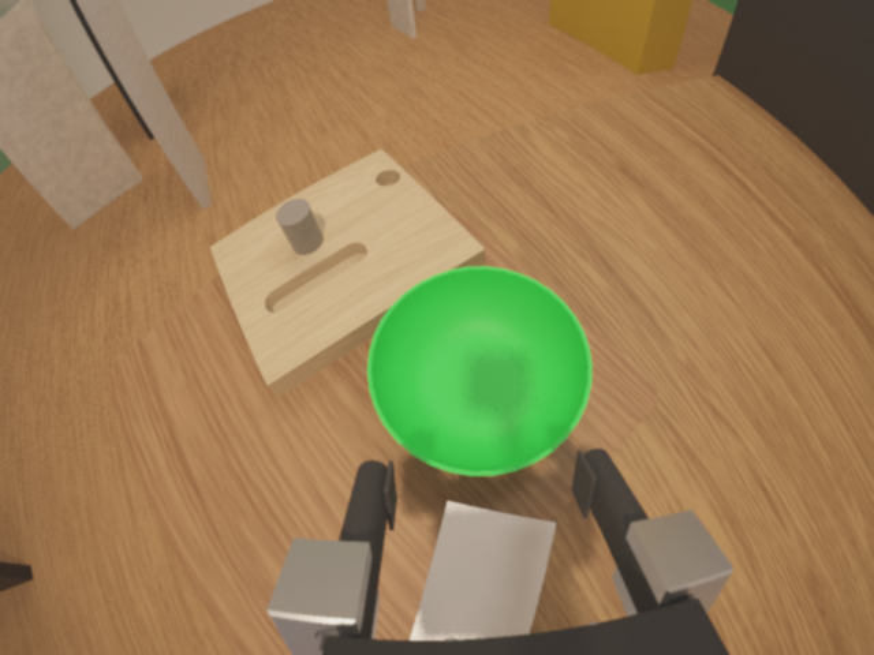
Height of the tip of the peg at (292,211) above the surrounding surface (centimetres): 4.3 centimeters
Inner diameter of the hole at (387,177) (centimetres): 2.6 centimeters
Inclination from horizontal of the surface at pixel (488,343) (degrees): 4°
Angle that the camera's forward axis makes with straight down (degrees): 27°
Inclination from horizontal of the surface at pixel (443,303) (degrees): 52°
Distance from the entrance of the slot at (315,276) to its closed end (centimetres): 1.7 centimeters
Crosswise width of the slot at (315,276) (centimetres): 2.5 centimeters
